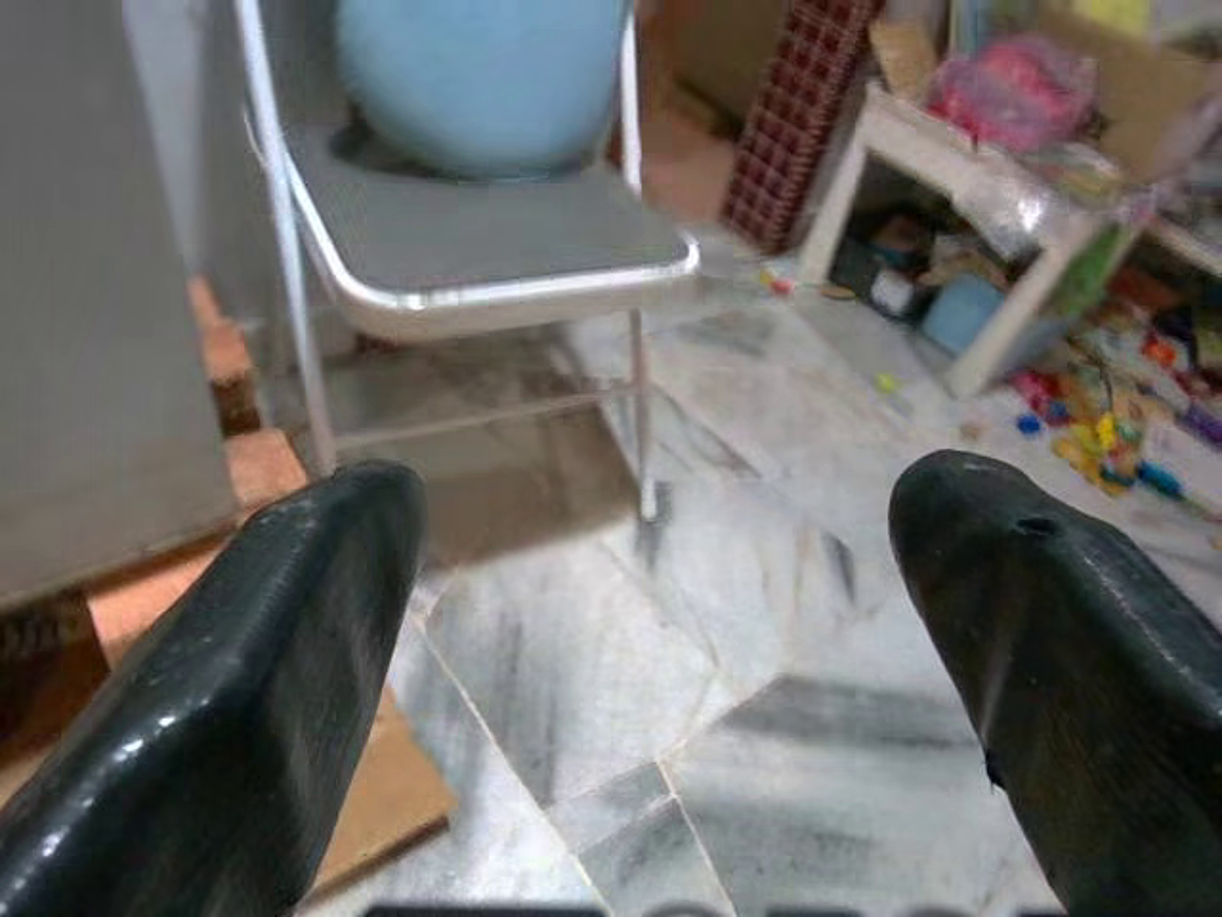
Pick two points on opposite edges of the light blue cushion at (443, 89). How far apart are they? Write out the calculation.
True span ≈ 29.8 cm
Endpoints: (346, 89), (615, 89)
Span in pixels = 615 − 346 = 269 px
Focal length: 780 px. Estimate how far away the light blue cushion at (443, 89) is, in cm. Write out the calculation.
Depth = focal length × true span ÷ span in pixels = 780 × 29.8 ÷ 269 = 86.4 cm
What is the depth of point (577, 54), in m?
0.838
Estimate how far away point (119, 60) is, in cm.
41.6
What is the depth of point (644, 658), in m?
0.937
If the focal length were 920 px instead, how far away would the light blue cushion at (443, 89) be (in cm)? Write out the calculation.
Depth = focal length × true span ÷ span in pixels = 920 × 29.8 ÷ 269 = 101.9 cm
